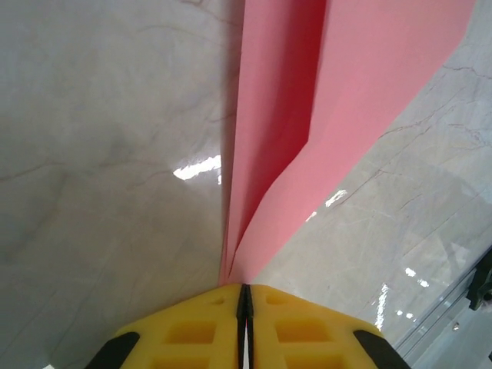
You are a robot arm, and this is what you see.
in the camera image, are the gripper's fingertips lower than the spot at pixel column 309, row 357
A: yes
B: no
B: no
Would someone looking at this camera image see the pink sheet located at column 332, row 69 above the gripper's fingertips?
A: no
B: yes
B: yes
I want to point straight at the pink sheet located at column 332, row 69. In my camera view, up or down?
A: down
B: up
B: up
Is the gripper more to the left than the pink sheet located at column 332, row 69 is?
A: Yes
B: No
A: Yes
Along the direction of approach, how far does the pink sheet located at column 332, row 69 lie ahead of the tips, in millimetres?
19 mm.
